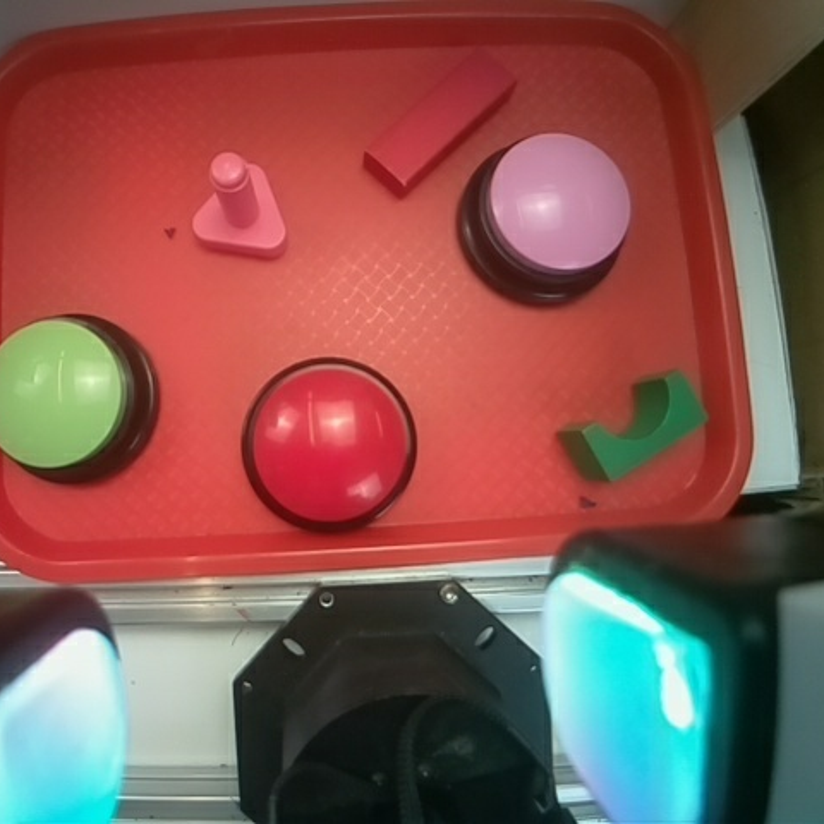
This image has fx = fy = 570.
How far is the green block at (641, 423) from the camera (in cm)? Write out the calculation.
Physical size: about 6.8 cm
Opposite edges: (574, 466), (695, 390)
Apparent size = sqrt((695 - 574)^2 + (466 - 390)^2) = 143 px
Depth = focal length * physical size / apparent size = 570 * 6.8 / 143 = 27.1 cm
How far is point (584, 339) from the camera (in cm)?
30.0
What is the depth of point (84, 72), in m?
0.309
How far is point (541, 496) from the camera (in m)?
0.292
